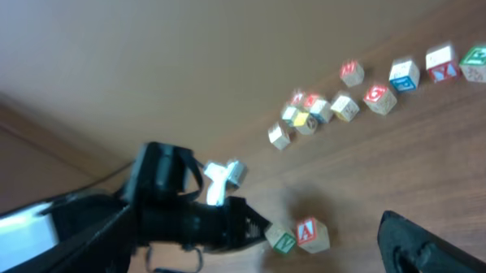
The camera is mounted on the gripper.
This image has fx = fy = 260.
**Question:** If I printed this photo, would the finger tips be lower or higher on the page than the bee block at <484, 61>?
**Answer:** Lower.

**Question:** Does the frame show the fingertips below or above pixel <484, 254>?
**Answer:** Above.

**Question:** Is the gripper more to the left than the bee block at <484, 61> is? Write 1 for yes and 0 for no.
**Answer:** 1

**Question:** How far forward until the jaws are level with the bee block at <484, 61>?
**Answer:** 23 centimeters.

